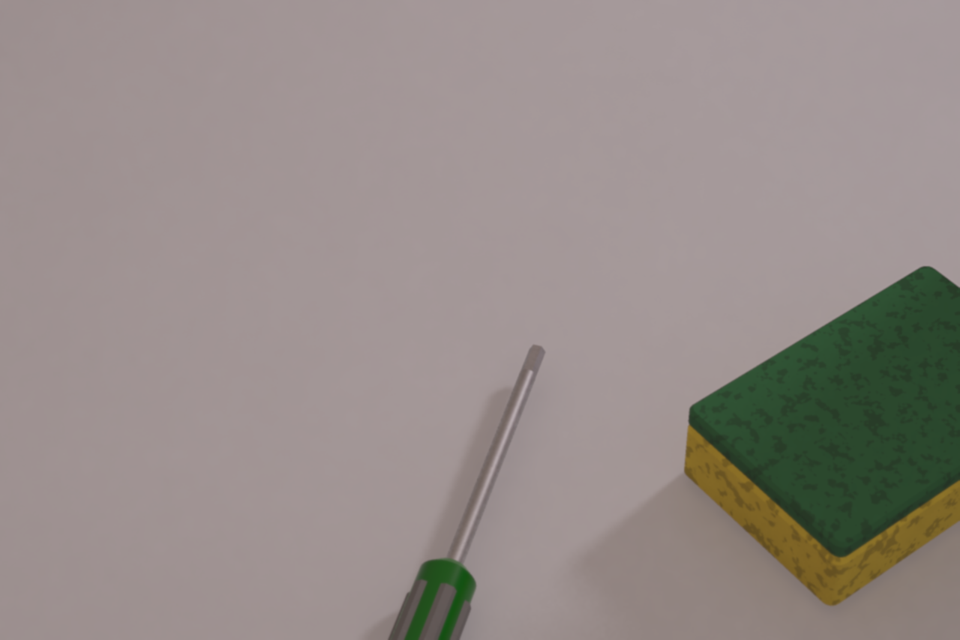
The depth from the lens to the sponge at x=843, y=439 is forty-eight centimetres.
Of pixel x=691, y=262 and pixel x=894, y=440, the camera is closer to pixel x=894, y=440.
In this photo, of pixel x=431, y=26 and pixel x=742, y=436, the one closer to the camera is pixel x=742, y=436.
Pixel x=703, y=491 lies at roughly fifty centimetres from the camera.
